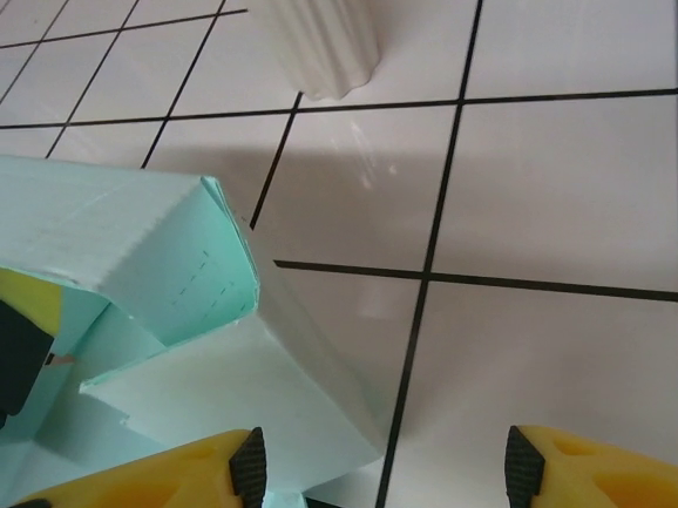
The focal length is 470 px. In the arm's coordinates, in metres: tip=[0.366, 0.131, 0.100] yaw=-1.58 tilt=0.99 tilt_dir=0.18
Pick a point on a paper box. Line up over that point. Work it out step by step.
Paper box: pixel (165, 271)
Going straight down, the gripper lands at: (453, 488)
Error right in the image ≈ -0.046 m
Error up in the image ≈ 0.041 m
Image right, in the arm's axes = (cos(yaw), sin(yaw)) = (cos(-1.58), sin(-1.58)) = (-0.009, -1.000)
Image up, in the arm's axes = (-sin(yaw), cos(yaw)) = (1.000, -0.009)
Move = error right × image right + error up × image up = -0.046 × (-0.009, -1.000) + 0.041 × (1.000, -0.009) = (0.041, 0.046) m
Target = tip + move = (0.366, 0.131) + (0.041, 0.046) = (0.407, 0.177) m
Length of the move = √(0.041² + 0.046²) = 0.062 m
Lined up before moving (within 0.02 m)? 0.062 ≥ 0.02, so no
